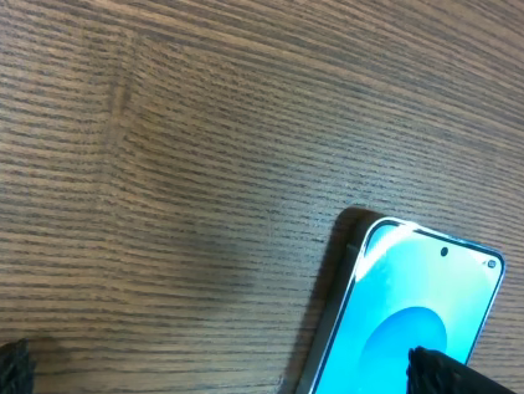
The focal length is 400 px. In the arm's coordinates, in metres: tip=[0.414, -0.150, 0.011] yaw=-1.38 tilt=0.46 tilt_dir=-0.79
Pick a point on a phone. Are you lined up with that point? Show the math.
Phone: pixel (416, 285)
Spot straight below the gripper: (195, 327)
Offset right in the picture ≈ 0.076 m
Offset up in the picture ≈ 0.006 m
Picture right, in the arm's axes = (cos(yaw), sin(yaw)) = (cos(-1.38), sin(-1.38)) = (0.190, -0.982)
Picture up, in the arm's axes = (-sin(yaw), cos(yaw)) = (0.982, 0.190)
Move = offset right × picture right + offset up × picture up = 0.076 × (0.190, -0.982) + 0.006 × (0.982, 0.190) = (0.020, -0.073) m
New position = tip + move = (0.414, -0.150) + (0.020, -0.073) = (0.434, -0.223) m
Length of the move = √(0.020² + (-0.073)²) = 0.076 m
Lined up (within 0.02 m)? 0.076 ≥ 0.02, so no
